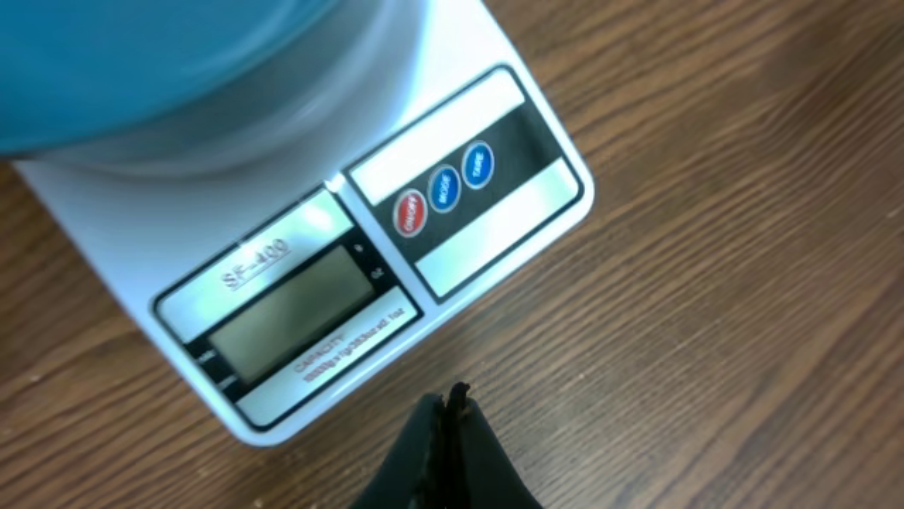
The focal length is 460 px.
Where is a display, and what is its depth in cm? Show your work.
Position in the image: (287, 320)
Opposite edges: (229, 361), (358, 269)
Size in the image = sqrt((358 - 229)**2 + (361 - 269)**2) = 158 px
Actual size ~ 5.0 cm
Depth = focal length * actual size / size in the image = 460 * 5.0 / 158 = 14.6 cm
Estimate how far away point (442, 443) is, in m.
0.077
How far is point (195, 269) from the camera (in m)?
0.142
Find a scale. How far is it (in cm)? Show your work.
Position in the image: (287, 266)
Opposite edges: (132, 317), (506, 37)
Size in the image = sqrt((506 - 132)**2 + (317 - 37)**2) = 467 px
Actual size ~ 15.1 cm
Depth = focal length * actual size / size in the image = 460 * 15.1 / 467 = 14.9 cm
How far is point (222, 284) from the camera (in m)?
0.144
